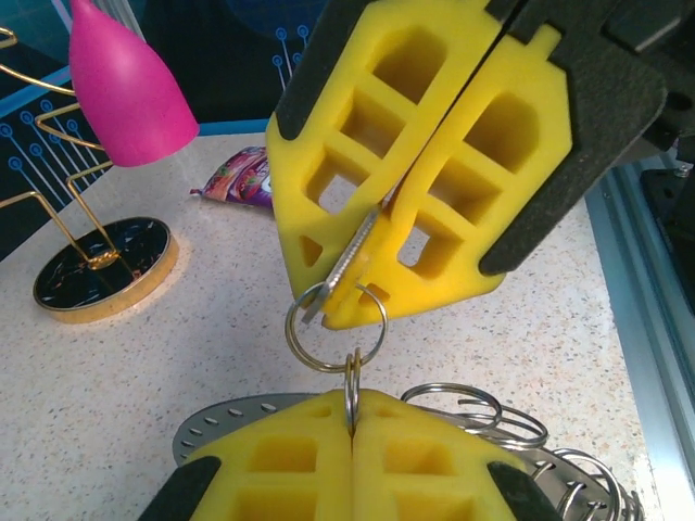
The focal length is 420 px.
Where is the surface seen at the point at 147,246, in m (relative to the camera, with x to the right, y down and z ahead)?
(-0.227, -0.015, 0.477)

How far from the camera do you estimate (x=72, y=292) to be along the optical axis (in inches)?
17.30

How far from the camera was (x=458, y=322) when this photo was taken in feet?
1.15

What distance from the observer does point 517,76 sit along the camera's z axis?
6.5 centimetres

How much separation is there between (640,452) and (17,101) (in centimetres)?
77.1

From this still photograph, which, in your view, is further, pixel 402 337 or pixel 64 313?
pixel 64 313

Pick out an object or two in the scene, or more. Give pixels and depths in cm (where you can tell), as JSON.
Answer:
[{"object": "candy packet", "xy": [241, 179], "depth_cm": 53.3}, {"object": "keyring", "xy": [353, 399]}, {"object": "round ring", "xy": [335, 331]}]

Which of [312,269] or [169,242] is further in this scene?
[169,242]

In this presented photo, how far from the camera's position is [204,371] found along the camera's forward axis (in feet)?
1.18

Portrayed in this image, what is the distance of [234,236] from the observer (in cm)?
50.0

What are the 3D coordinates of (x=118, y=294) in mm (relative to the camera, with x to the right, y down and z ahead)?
(-232, 35, 427)

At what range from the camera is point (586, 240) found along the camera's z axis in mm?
393

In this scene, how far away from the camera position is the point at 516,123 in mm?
71

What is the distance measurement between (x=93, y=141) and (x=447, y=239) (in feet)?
2.50

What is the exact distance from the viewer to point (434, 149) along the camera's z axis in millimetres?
71

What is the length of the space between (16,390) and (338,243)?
44.2 centimetres

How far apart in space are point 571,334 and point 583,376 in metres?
0.04

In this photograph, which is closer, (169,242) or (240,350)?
(240,350)
